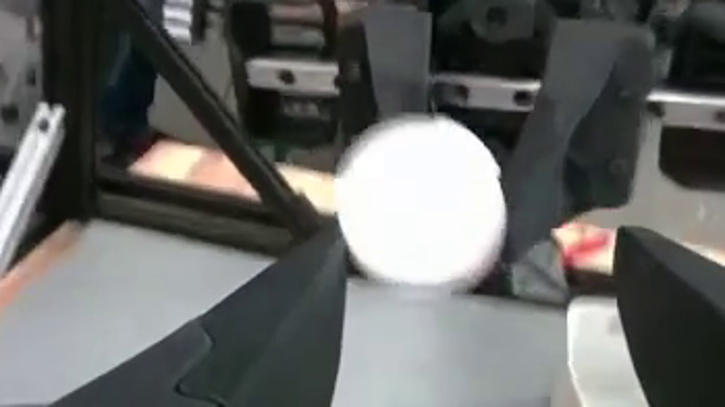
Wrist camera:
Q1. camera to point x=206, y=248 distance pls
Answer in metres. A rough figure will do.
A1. Maybe 0.61 m.

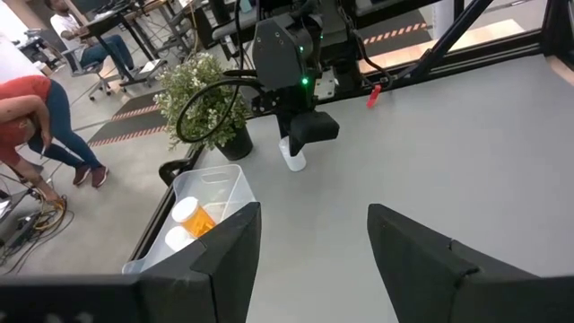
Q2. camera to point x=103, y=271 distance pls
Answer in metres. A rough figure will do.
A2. Maybe 1.74 m.

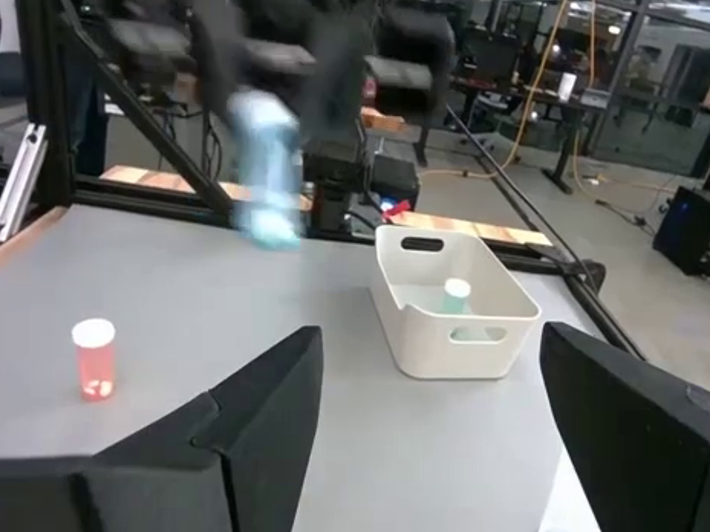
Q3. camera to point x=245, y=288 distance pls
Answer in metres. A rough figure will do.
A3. Maybe 0.58 m.

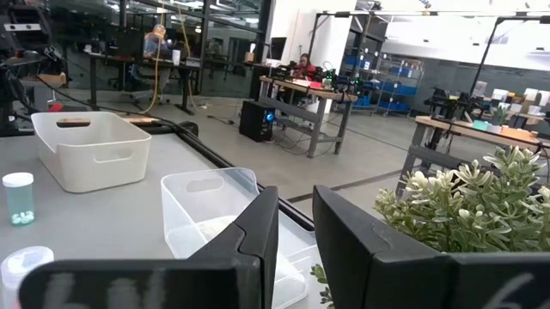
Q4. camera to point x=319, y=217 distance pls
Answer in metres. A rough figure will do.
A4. Maybe 0.09 m.

